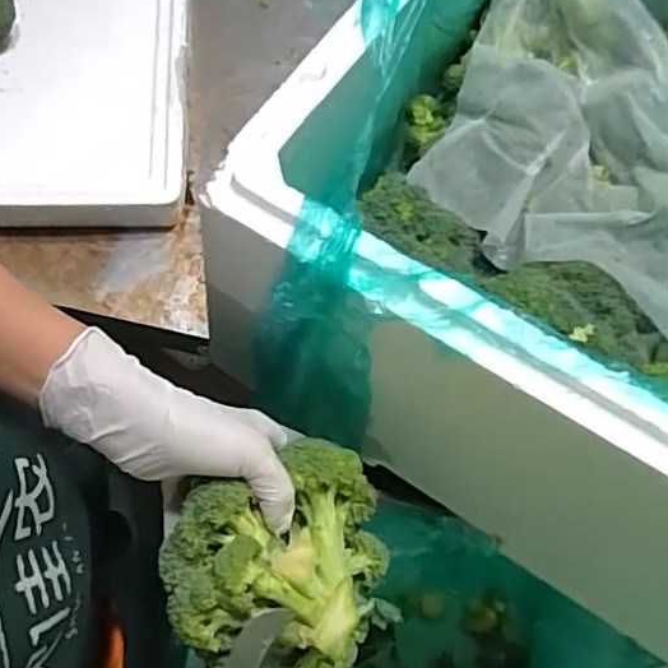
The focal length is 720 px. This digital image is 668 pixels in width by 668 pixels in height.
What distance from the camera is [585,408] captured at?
346 mm

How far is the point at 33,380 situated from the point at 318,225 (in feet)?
0.548

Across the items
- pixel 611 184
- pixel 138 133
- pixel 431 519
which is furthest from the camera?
pixel 431 519

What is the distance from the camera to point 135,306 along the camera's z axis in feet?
1.892

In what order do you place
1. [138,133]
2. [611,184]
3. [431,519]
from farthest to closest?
[431,519]
[138,133]
[611,184]

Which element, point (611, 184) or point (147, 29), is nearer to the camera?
point (611, 184)

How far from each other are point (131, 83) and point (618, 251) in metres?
0.418

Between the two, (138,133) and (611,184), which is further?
(138,133)

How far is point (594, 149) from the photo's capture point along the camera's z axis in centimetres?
55.1

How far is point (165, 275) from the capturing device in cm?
59.2

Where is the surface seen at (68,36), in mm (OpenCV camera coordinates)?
(-253, -278, 655)

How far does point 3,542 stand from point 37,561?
31mm

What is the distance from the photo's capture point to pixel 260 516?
37.8cm

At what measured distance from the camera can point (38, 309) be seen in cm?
37.1

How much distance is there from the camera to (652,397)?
0.339 meters

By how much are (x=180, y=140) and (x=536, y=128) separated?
282mm

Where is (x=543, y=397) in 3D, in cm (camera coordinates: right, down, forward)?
(9.2, 3.0, 34.7)

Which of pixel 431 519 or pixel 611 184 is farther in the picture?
pixel 431 519

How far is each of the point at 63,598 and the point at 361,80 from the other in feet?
1.050

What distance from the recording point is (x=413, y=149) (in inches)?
22.05

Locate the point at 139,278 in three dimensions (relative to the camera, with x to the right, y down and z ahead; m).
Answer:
(-0.167, -0.046, 0.587)

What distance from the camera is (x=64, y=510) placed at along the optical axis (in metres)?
0.367

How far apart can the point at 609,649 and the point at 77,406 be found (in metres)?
0.509
